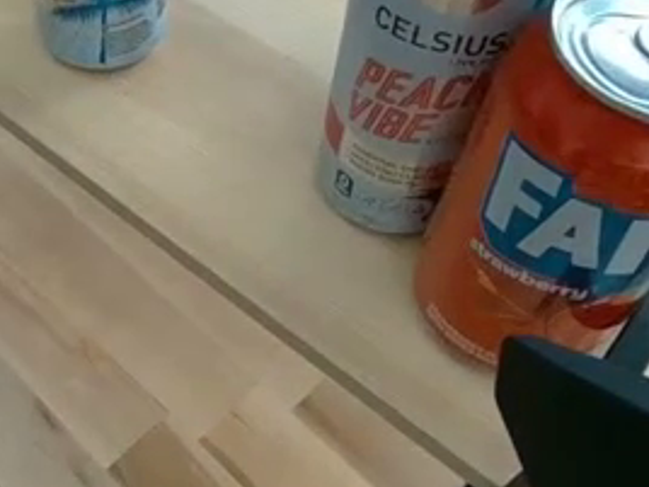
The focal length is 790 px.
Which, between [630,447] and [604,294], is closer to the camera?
[630,447]

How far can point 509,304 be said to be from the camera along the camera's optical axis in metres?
0.240

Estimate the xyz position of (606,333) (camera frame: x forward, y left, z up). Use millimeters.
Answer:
(250, -80, -26)

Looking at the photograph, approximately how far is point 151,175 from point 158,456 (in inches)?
6.33

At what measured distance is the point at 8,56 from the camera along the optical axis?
1.087 ft

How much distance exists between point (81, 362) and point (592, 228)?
293mm

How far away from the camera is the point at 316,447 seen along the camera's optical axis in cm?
40.9

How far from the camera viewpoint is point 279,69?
0.348m

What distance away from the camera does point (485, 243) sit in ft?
0.753

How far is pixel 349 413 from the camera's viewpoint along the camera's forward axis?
1.384 feet

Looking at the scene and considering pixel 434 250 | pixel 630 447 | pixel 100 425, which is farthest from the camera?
pixel 100 425

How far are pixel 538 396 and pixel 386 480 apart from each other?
1.038 feet

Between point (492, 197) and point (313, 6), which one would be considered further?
point (313, 6)

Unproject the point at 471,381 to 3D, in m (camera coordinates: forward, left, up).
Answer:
(0.275, -0.046, -0.045)

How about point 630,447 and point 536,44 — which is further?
point 536,44

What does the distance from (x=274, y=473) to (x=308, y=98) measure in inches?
7.35

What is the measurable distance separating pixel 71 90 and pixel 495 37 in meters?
0.182

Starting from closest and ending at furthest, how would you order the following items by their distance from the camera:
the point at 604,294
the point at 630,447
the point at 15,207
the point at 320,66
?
the point at 630,447 < the point at 604,294 < the point at 320,66 < the point at 15,207

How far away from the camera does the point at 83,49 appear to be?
320mm

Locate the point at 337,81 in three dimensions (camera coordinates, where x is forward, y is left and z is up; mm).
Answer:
(269, -3, 55)

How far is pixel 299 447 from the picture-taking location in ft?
1.336

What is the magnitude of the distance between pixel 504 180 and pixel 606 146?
0.029 m

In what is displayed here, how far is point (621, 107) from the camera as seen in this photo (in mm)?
183
